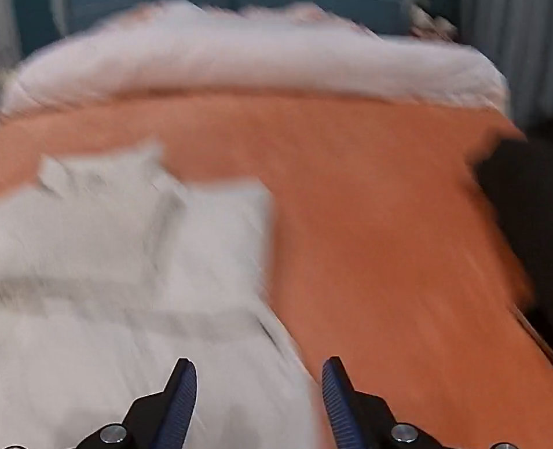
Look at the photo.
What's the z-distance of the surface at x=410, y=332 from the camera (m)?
0.32
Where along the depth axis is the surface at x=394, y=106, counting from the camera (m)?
0.92
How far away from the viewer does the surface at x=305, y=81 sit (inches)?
36
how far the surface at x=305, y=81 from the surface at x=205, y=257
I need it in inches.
29
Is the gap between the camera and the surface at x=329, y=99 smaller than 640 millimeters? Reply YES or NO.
NO
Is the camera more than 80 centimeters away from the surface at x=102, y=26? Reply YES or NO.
YES
